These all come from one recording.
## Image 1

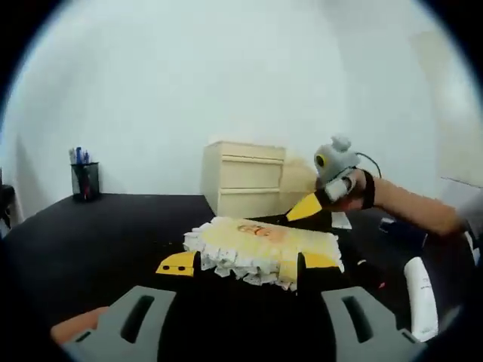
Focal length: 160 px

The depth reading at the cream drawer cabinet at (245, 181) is 30.0 cm.
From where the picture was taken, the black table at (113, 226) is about 19.3 cm away.
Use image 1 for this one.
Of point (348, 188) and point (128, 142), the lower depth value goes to point (348, 188).
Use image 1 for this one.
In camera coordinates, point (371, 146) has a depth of 60.0 cm.
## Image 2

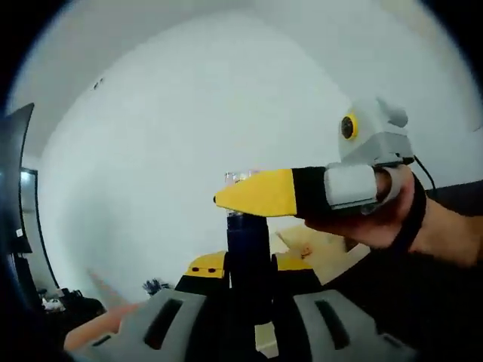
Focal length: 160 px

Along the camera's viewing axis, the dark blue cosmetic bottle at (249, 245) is 10.2 cm out.
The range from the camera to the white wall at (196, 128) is 58.5 cm.
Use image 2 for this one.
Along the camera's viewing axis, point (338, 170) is 8.0 cm out.
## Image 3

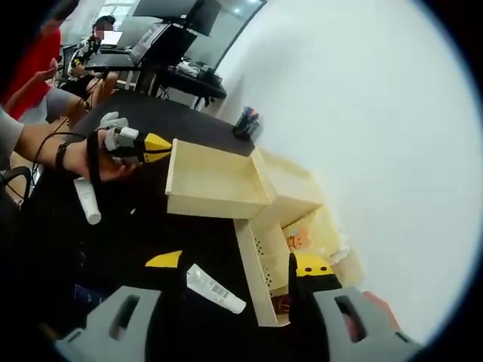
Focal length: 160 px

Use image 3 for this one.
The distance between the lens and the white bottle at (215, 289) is 21.5 cm.
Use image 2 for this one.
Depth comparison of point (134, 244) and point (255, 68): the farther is point (255, 68).
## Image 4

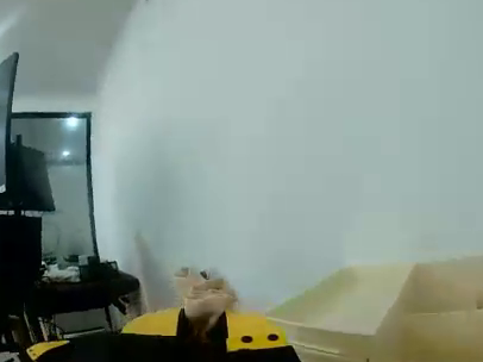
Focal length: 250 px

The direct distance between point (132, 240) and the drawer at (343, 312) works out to 119.2 cm.
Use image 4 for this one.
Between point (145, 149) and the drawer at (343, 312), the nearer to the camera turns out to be the drawer at (343, 312).
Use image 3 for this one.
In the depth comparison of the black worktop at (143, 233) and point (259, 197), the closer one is the black worktop at (143, 233).
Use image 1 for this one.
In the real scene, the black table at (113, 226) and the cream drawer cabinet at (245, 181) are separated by 25.8 cm, point to point.
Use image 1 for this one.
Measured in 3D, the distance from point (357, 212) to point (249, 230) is 34.2 cm.
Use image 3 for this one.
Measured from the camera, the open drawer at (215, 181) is 26.8 cm away.
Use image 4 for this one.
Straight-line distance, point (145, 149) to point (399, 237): 98.2 cm.
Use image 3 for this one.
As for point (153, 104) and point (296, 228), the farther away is point (153, 104).
